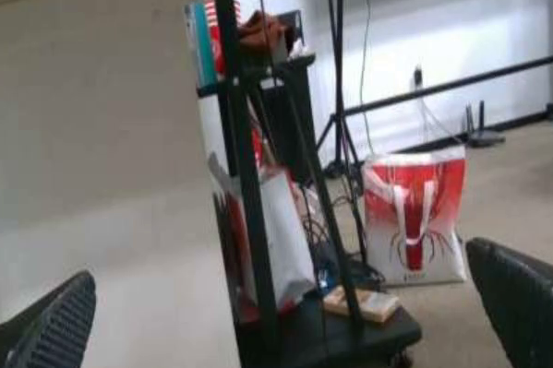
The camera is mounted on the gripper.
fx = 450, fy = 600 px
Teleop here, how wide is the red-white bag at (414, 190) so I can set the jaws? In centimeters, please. 26.6
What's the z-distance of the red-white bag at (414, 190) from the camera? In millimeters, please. 1344
